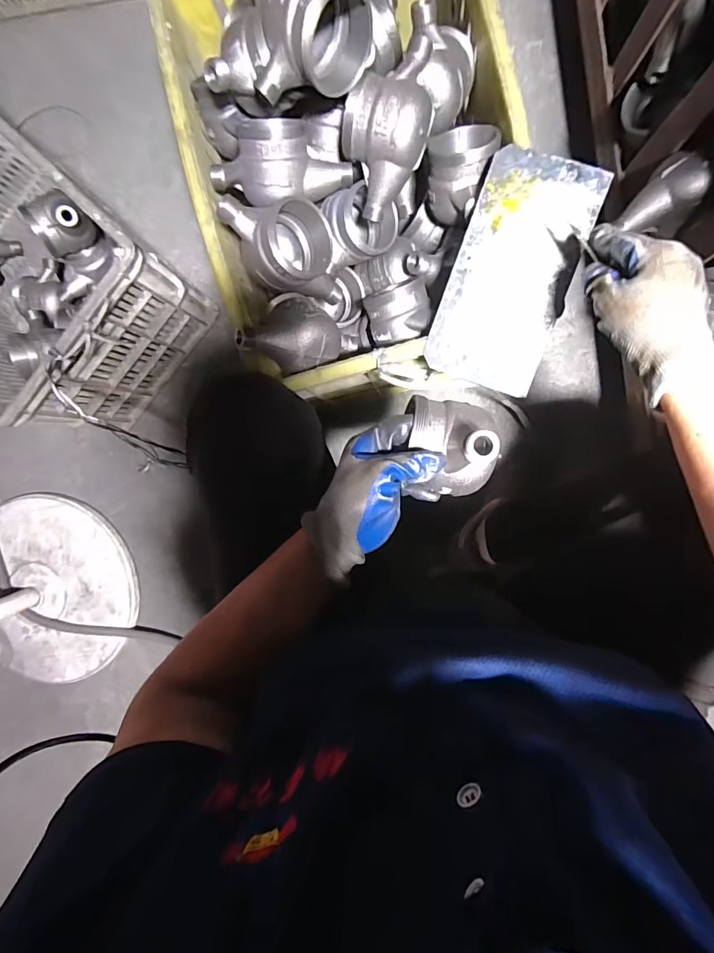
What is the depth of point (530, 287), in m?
0.447
